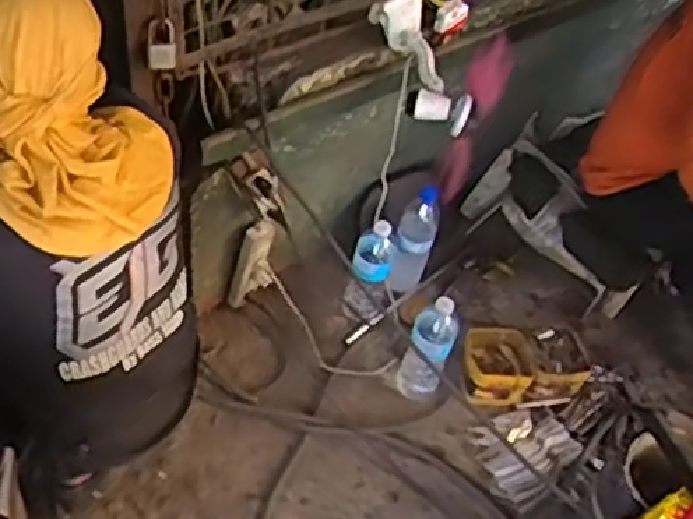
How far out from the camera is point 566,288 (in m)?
1.944

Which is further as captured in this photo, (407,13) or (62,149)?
(407,13)

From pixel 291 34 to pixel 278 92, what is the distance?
112 millimetres

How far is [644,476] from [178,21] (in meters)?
1.004

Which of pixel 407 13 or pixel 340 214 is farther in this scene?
pixel 340 214

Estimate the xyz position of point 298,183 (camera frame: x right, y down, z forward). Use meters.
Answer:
(-0.090, -0.142, 1.664)

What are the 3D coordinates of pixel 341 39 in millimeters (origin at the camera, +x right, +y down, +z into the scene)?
(-9, -395, 1598)

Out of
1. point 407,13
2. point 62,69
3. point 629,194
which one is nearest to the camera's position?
point 62,69

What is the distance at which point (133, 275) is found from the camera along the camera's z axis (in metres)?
1.169

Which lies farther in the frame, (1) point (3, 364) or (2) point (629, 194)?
(2) point (629, 194)

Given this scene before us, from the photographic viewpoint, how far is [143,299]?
119.4 centimetres

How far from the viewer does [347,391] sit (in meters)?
1.743

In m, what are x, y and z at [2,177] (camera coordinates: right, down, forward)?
(-0.402, -0.096, 1.023)

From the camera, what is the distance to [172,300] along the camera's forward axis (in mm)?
1248

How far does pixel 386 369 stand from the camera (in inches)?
70.55

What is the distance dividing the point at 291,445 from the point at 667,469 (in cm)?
65.5

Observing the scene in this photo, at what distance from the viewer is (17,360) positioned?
1173 mm

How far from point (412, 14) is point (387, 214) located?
16.73 inches

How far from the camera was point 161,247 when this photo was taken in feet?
3.942

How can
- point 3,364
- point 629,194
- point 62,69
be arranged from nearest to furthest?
point 62,69, point 3,364, point 629,194

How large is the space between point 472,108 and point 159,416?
71.2cm

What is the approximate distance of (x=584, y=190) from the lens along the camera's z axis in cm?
186.7

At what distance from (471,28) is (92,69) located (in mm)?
884
